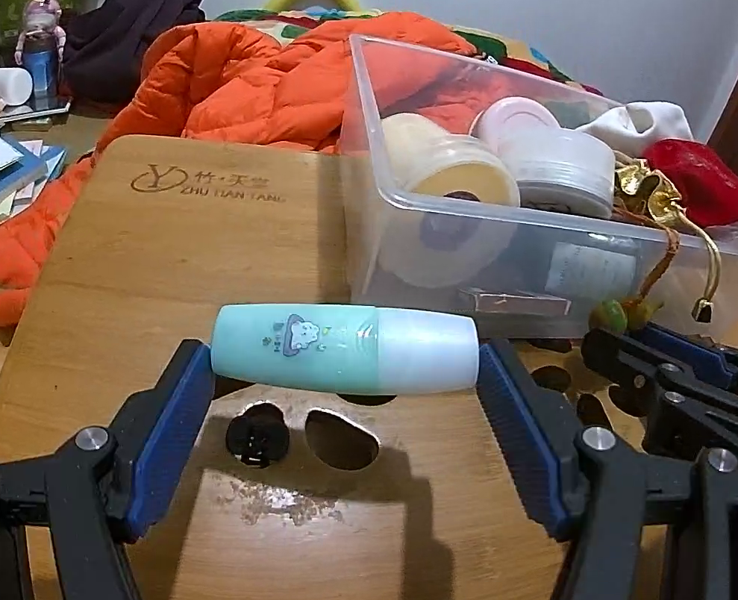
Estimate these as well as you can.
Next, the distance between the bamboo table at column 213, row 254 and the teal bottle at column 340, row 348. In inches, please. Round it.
5 in

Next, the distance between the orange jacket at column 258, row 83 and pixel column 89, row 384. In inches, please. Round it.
12 in

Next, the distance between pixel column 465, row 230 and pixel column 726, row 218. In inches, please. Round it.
6 in

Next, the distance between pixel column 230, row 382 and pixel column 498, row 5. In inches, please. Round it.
73 in

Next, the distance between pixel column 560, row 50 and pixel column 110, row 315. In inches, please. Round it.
80 in

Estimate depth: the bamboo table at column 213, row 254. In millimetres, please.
195 mm

